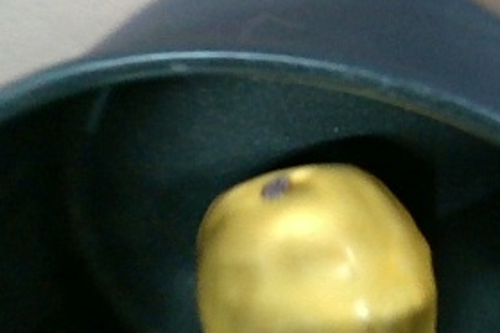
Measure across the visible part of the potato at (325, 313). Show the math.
True span ~ 5.6 cm
Opposite edges: (200, 320), (436, 308)
Span in the image = sqrt((436 - 200)**2 + (320 - 308)**2) = 236 px
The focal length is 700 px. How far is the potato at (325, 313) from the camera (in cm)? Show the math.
Distance from the camera = focal length * true span / span in the image = 700 * 5.6 / 236 = 16.6 cm
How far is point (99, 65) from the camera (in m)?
0.115
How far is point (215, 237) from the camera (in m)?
0.162
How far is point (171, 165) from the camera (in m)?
0.191
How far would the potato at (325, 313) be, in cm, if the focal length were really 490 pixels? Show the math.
Distance from the camera = focal length * true span / span in the image = 490 * 5.6 / 236 = 11.6 cm
